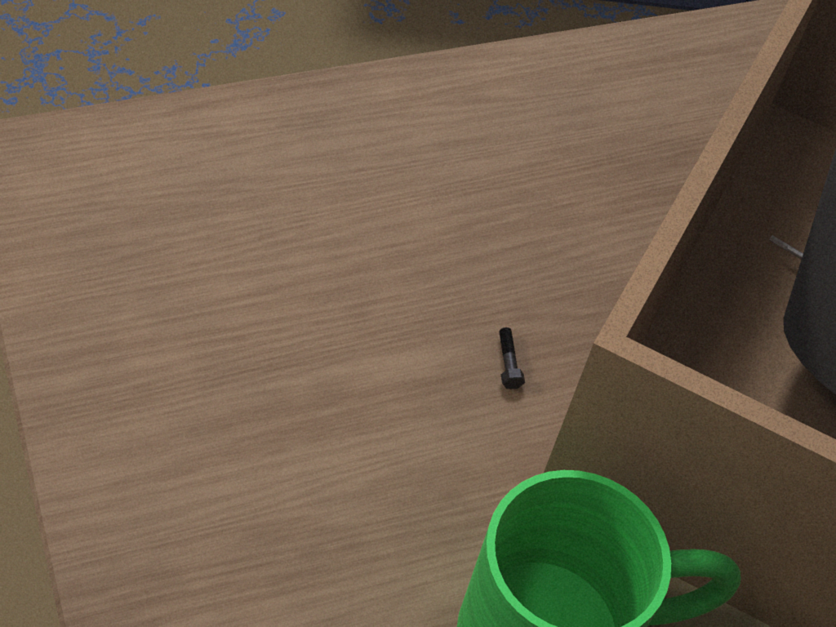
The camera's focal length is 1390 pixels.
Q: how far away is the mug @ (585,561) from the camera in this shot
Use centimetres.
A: 56.6 cm.
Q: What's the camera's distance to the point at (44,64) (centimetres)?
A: It's 194.9 cm away.
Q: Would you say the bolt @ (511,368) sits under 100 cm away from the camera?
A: Yes.
